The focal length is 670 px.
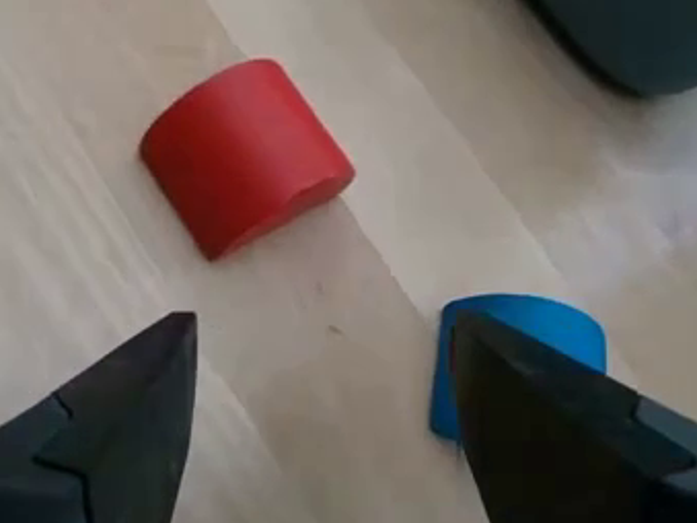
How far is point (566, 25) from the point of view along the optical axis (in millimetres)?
218

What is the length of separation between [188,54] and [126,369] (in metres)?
0.094

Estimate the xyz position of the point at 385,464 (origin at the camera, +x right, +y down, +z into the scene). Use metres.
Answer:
(0.007, 0.040, 0.135)

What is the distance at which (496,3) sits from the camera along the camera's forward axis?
0.217 meters

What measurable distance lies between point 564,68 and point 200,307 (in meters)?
0.151

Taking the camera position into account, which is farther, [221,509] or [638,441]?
[221,509]

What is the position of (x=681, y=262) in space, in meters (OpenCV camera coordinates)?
(0.096, 0.000, 0.207)

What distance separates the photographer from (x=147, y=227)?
129 millimetres

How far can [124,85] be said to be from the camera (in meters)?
0.138

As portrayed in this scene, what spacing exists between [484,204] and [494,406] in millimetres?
92

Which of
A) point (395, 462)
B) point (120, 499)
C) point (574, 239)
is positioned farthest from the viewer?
point (574, 239)

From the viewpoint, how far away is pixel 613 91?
227 millimetres

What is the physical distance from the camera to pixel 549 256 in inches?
7.13

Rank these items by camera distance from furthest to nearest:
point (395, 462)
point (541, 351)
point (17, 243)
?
point (395, 462), point (17, 243), point (541, 351)

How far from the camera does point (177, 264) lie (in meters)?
0.129

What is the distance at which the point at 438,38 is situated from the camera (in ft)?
0.643

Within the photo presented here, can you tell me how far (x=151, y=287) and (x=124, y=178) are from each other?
0.024m

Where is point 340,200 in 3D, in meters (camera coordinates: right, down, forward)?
(-0.002, -0.014, 0.155)

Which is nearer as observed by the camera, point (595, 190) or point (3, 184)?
point (3, 184)

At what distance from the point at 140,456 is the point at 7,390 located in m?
0.047

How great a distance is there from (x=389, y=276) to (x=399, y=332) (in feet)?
0.042

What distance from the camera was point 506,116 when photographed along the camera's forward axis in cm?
19.6

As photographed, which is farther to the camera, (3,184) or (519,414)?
(3,184)
